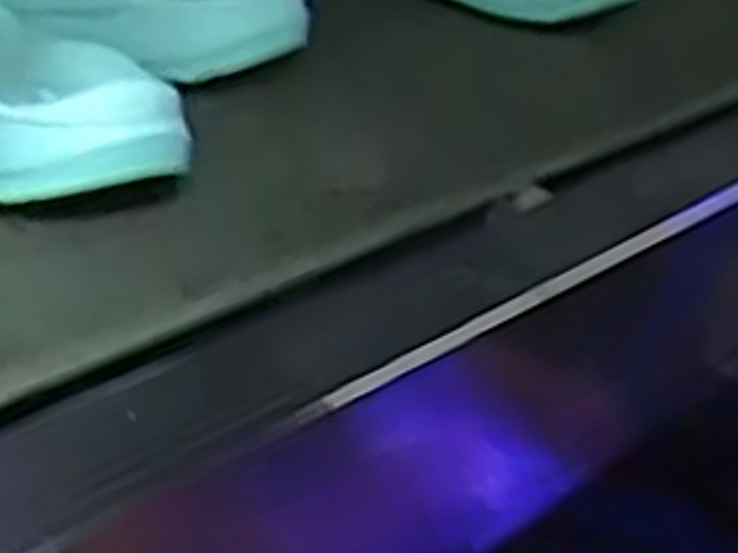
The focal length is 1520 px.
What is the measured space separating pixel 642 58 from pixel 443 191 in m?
0.222

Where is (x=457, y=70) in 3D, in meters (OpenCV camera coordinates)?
(0.038, -0.091, 0.686)

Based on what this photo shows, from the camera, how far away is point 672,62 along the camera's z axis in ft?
2.296

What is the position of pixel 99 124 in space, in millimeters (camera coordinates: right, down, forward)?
(-83, -47, 464)

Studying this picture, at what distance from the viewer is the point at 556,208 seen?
1.785 ft

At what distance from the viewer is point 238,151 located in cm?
54.0

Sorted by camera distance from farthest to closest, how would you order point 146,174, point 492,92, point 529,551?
point 529,551
point 492,92
point 146,174

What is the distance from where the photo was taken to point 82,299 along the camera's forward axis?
42.3cm

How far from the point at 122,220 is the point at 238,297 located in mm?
60

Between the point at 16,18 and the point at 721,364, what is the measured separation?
1.023 m

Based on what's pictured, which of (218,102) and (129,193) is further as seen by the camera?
(218,102)

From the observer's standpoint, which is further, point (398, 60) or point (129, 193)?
point (398, 60)

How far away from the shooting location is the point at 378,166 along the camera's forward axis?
1.800 ft

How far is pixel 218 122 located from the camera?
0.571 m

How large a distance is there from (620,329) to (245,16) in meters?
0.837

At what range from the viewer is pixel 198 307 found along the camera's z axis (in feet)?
1.400

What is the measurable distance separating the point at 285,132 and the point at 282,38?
0.056m

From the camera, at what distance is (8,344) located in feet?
1.294

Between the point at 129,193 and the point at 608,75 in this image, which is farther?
the point at 608,75

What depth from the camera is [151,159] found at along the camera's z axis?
1.579 feet

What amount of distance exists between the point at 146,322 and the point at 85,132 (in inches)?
3.07

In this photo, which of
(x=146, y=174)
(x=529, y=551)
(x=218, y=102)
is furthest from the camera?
(x=529, y=551)

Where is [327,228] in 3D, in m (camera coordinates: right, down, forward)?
(-0.014, -0.015, 0.489)
